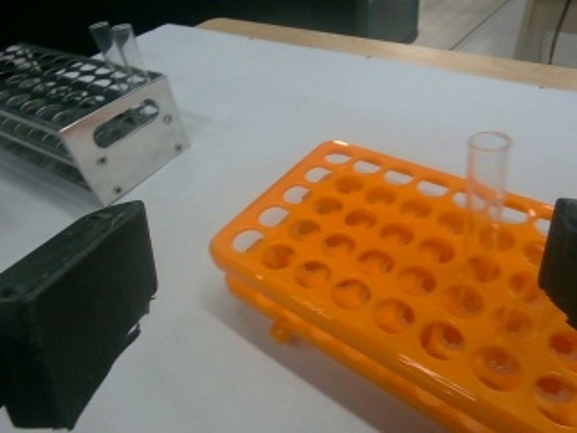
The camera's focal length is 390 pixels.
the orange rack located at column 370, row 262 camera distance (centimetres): 19.6
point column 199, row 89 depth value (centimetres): 48.3
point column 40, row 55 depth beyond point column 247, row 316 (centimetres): 18.7
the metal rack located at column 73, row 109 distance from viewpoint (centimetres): 31.7
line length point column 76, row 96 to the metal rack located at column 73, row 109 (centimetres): 2.4
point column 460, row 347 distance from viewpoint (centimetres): 15.6
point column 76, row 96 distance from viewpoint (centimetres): 33.4
